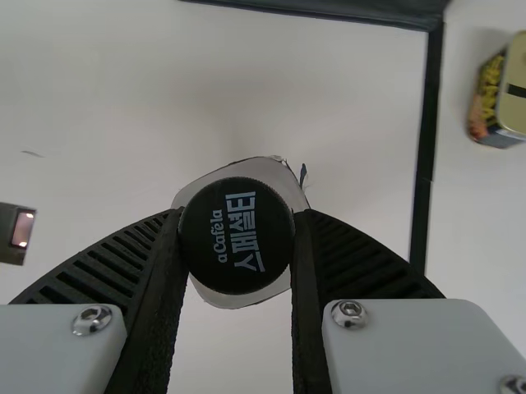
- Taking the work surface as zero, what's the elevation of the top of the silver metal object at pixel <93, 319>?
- Approx. 26.4cm
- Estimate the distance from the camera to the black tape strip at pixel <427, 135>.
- Approx. 33.6cm
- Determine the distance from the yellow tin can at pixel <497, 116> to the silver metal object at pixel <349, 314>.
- Approx. 31.5cm
